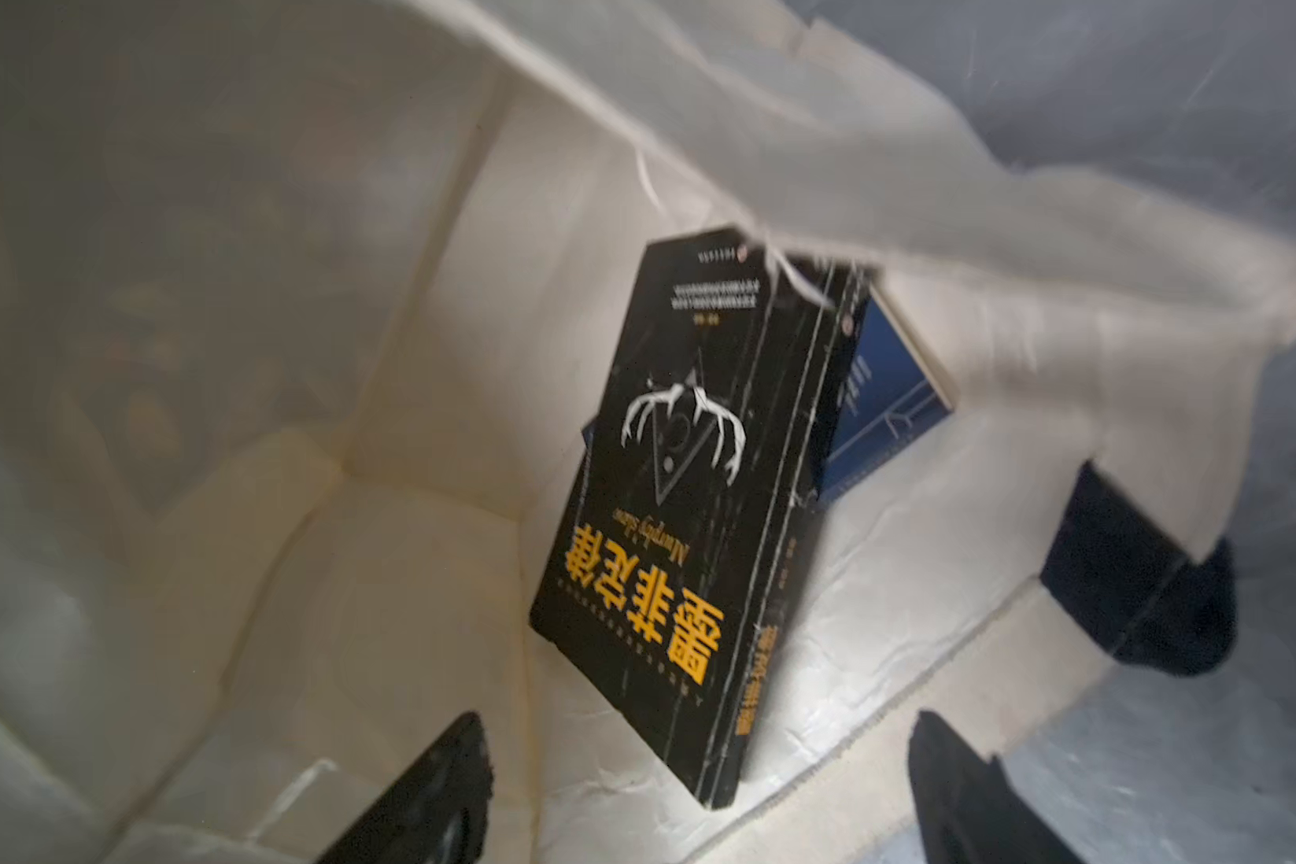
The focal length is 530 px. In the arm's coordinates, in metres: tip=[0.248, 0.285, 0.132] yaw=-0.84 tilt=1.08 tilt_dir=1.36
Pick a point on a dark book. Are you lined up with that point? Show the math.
Dark book: pixel (687, 532)
Going straight down, the gripper lands at: (958, 698)
Offset right in the image ≈ -0.087 m
Offset up in the image ≈ 0.056 m
Image right, in the arm's axes = (cos(yaw), sin(yaw)) = (cos(-0.84), sin(-0.84)) = (0.667, -0.745)
Image up, in the arm's axes = (-sin(yaw), cos(yaw)) = (0.745, 0.667)
Move = offset right * image right + offset up * image up = -0.087 * (0.667, -0.745) + 0.056 * (0.745, 0.667) = (-0.016, 0.102) m
New position = tip + move = (0.248, 0.285) + (-0.016, 0.102) = (0.232, 0.387) m
Length of the move = sqrt((-0.016)^2 + 0.102^2) = 0.103 m
Lined up (within 0.02 m)? 0.103 >= 0.02, so no
